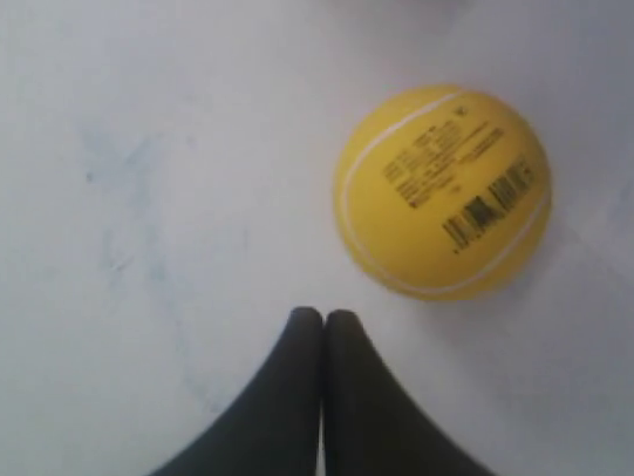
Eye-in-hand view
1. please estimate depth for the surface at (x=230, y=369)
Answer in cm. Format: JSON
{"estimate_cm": 18.6}
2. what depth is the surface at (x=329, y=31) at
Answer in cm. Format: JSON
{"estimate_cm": 18.6}
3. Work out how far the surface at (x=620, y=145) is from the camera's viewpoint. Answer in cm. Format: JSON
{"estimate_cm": 19.6}
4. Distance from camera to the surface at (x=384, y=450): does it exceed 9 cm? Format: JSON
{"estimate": false}
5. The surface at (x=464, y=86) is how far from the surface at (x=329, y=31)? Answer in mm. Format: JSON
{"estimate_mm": 49}
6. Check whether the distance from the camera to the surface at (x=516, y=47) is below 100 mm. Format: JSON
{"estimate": false}
